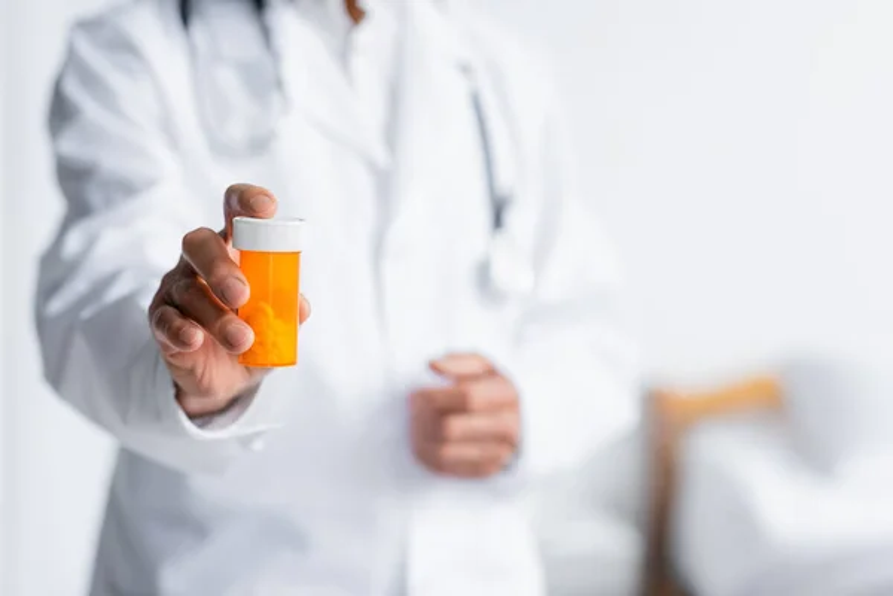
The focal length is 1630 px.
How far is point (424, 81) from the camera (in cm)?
121.1
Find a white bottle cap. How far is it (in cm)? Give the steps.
Pixel: (268, 234)
Edges: (232, 233), (304, 236)
Size in the image = sqrt((304 - 232)^2 + (236 - 233)^2) = 72 px
Physical size: about 3.7 cm
Depth = focal length * physical size / size in the image = 1630 * 3.7 / 72 = 83.8 cm
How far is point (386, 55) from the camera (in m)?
1.211
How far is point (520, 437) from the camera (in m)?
1.212
